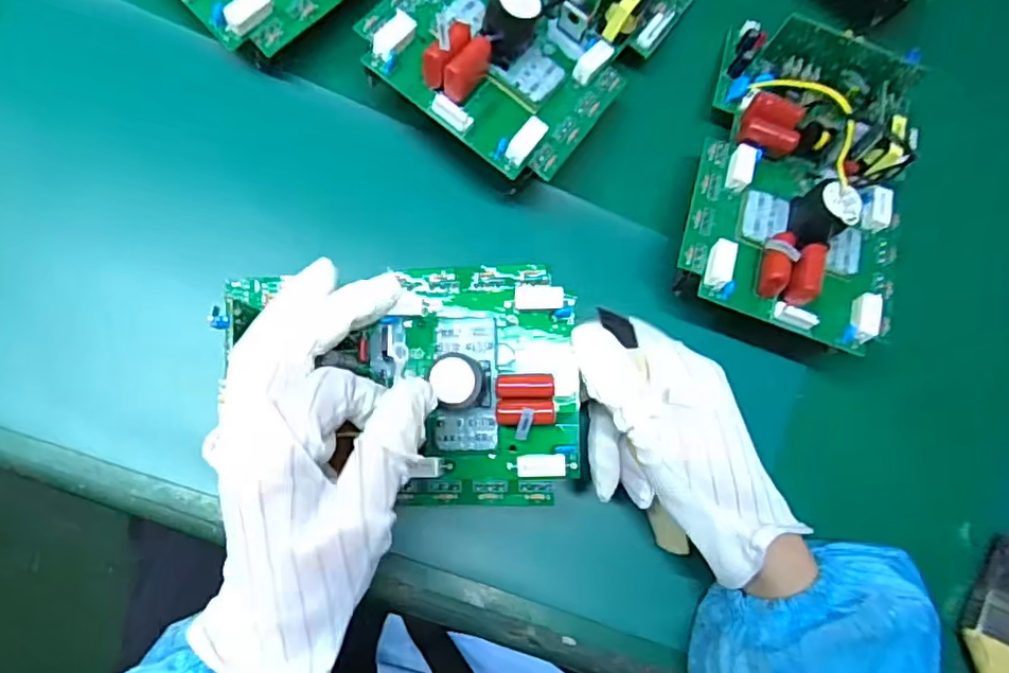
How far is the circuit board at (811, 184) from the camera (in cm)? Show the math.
Edges: (839, 32), (775, 328)
Real span ≈ 15.9 cm
Span in pixels = √((839 - 775)² + (328 - 32)²) = 303 px
Focal length ≈ 640 px
Distance = focal length × real span / span in pixels = 640 × 15.9 / 303 = 33.6 cm
